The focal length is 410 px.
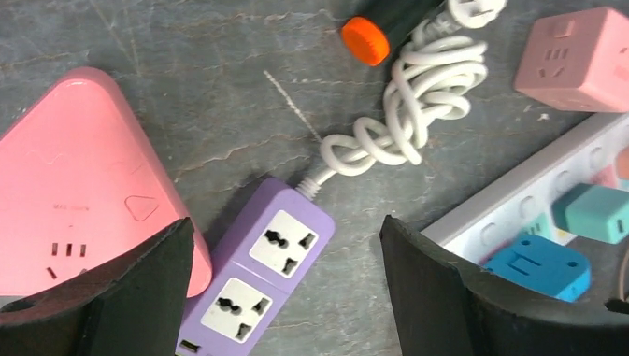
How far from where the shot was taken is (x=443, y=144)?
0.32m

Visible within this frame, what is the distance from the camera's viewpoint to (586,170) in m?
0.35

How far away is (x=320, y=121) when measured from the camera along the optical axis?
276mm

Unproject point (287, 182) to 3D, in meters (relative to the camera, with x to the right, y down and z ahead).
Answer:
(-0.019, 0.003, 0.274)

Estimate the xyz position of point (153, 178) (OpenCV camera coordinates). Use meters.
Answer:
(-0.081, 0.000, 0.199)

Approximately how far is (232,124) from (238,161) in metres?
0.02

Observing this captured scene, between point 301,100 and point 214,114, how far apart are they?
0.06 meters

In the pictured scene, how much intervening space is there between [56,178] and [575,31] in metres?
0.35

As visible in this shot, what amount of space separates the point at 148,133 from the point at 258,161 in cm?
7.0

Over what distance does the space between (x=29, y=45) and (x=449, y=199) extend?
0.30m

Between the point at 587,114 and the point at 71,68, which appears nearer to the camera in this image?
the point at 71,68

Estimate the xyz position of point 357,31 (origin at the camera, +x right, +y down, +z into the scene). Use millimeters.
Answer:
(26, -89, 247)

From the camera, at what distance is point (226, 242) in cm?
25.1

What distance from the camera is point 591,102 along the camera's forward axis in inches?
12.32

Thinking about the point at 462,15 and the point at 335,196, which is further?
the point at 335,196

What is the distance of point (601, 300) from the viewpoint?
1.480 ft

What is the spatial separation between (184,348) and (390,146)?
177mm

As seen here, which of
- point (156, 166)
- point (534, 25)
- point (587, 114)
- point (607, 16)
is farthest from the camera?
point (587, 114)

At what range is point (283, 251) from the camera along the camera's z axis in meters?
0.25

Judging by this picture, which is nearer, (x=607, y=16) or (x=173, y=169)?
(x=173, y=169)

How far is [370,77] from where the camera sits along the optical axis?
11.22 inches

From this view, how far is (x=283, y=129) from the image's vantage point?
0.874ft

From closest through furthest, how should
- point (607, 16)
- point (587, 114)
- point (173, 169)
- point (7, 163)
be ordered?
point (7, 163), point (173, 169), point (607, 16), point (587, 114)
